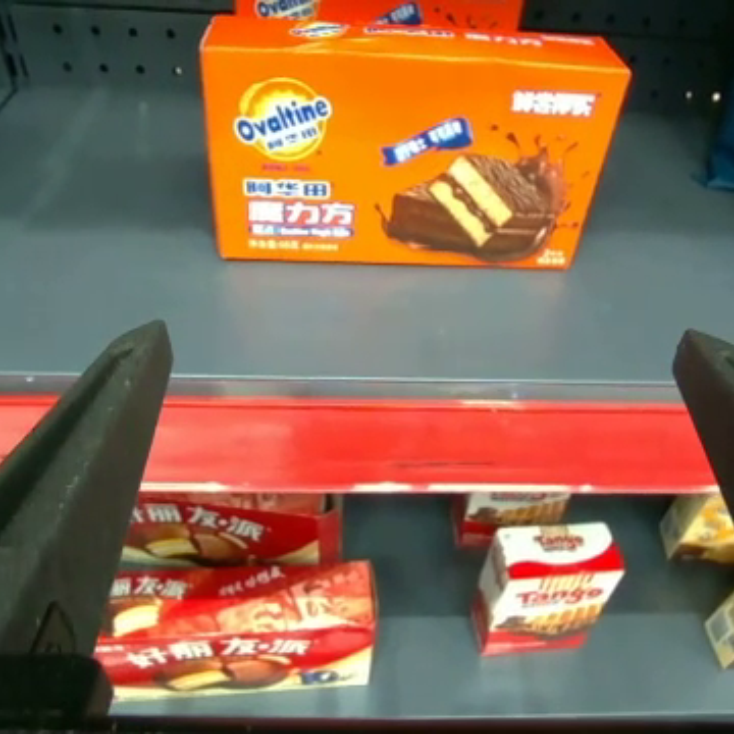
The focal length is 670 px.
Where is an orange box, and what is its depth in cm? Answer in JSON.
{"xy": [414, 143], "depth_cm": 29.1}
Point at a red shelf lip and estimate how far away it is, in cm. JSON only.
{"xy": [404, 439], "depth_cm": 27.8}
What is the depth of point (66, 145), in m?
0.414
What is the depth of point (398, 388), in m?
0.273
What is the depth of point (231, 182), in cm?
30.0
